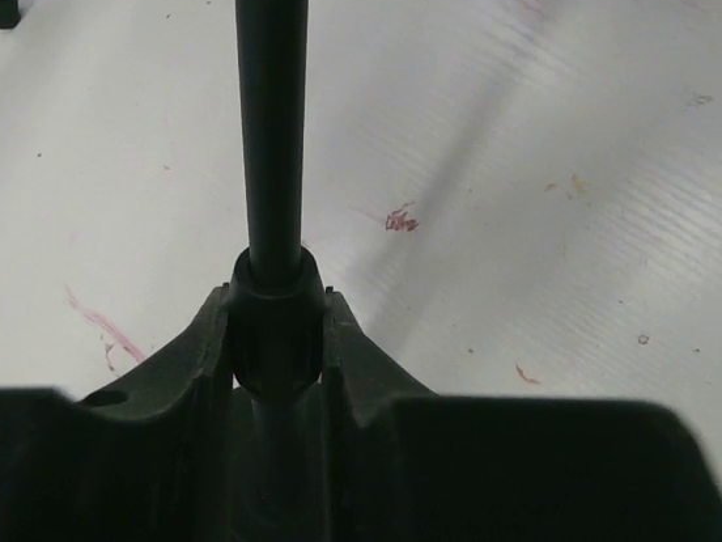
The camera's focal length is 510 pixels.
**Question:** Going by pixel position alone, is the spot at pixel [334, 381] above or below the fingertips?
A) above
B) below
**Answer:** B

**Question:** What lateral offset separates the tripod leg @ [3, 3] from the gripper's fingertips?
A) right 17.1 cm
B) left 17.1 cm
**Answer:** B

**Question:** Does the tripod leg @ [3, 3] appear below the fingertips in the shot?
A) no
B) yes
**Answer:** A

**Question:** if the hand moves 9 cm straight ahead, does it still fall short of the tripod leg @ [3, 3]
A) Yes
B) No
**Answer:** A

